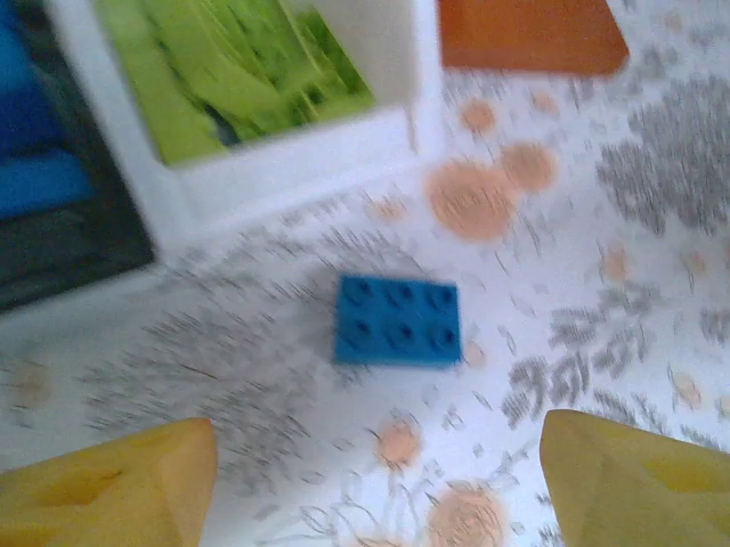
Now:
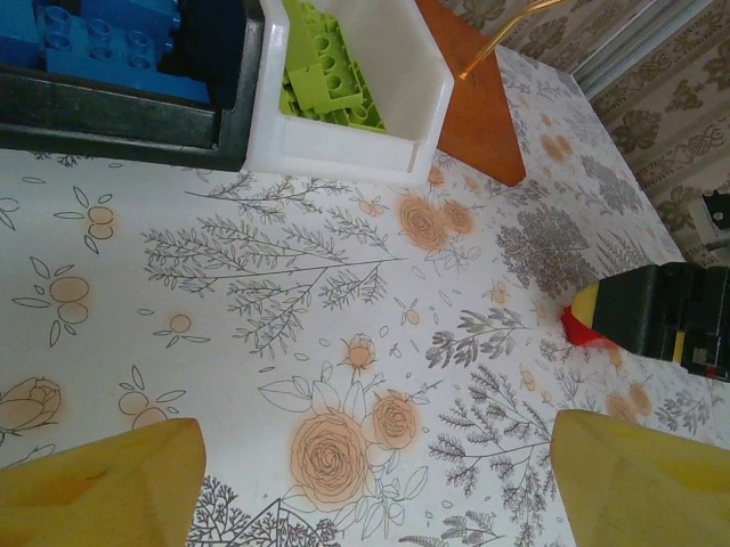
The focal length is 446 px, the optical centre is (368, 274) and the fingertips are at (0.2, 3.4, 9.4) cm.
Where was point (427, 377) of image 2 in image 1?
[508, 444]
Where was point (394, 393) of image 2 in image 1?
[458, 486]
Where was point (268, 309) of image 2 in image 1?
[256, 423]
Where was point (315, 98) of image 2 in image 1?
[250, 100]
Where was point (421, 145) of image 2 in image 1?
[416, 104]
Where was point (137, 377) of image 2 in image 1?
out of view
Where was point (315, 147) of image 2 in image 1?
[248, 186]
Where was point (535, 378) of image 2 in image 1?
[698, 381]
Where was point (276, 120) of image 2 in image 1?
[165, 181]
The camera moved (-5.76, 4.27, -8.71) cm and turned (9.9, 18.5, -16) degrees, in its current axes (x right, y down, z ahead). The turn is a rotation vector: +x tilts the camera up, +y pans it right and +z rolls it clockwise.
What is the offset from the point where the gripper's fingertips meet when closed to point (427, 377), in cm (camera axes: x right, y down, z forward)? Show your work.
In image 1: (508, 444)
Lens distortion: small
Corrected for the turn = (508, 444) rotated by (-9.9, -18.5, 16) degrees = (301, 546)
Shift in y = 546 − 377 = 169 px
Pixels from centre = 546 − 274 = 272 px
Depth = (focal length × move down − pixels from centre × move ahead) / shift = (446 × 4.27 − 272 × (-8.71)) / 169 = (1904.42 − (-2369.12)) / 169 = 4273.54 / 169 = 25.3 cm
Right of the camera = (x − centre x) × depth / focal length = (427 − 368) × 25.3 / 446 = 3.3 cm
Down from the camera = (y − centre y) × depth / focal length = (377 − 274) × 25.3 / 446 = 5.8 cm
Offset = (right, down, depth) − fingertips = (3.3, 5.8, 25.3) − (0.2, 3.4, 9.4) = (3.1, 2.4, 15.9) cm
If I closed now, would that point be between the fingertips? no
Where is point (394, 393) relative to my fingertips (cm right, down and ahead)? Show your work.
In image 1: (458, 486)
Lens distortion: small
Corrected for the turn = (458, 486) rotated by (-9.9, -18.5, 16) degrees = (235, 590)
Shift in y = 590 − 393 = 197 px
Pixels from centre = 590 − 274 = 316 px
Depth = (focal length × move down − pixels from centre × move ahead) / shift = (446 × 4.27 − 316 × (-8.71)) / 197 = (1904.42 − (-2752.36)) / 197 = 4656.78 / 197 = 23.6 cm
Right of the camera = (x − centre x) × depth / focal length = (394 − 368) × 23.6 / 446 = 1.4 cm
Down from the camera = (y − centre y) × depth / focal length = (393 − 274) × 23.6 / 446 = 6.3 cm
Offset = (right, down, depth) − fingertips = (1.4, 6.3, 23.6) − (0.2, 3.4, 9.4) = (1.2, 2.9, 14.2) cm
If I closed now, would that point be between the fingertips? no
